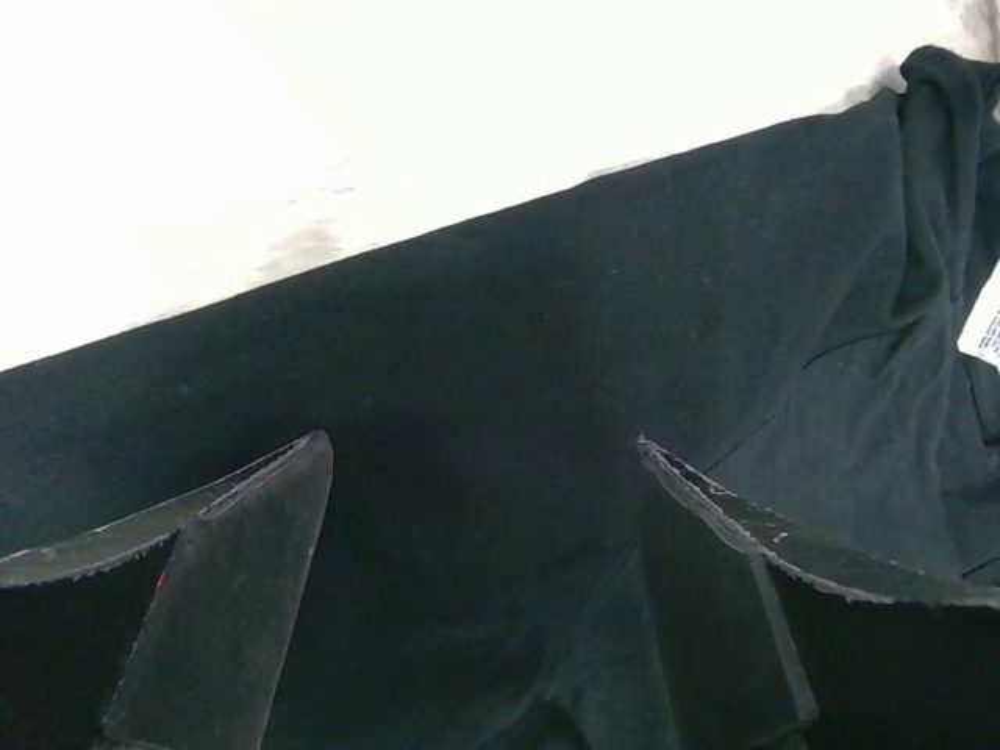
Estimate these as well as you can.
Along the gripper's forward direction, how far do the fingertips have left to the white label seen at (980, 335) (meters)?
0.108 meters
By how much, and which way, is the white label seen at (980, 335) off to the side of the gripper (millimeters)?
219 millimeters to the right
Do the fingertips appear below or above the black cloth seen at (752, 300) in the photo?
below
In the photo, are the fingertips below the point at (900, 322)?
yes
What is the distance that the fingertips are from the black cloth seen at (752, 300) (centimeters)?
11.9 centimeters
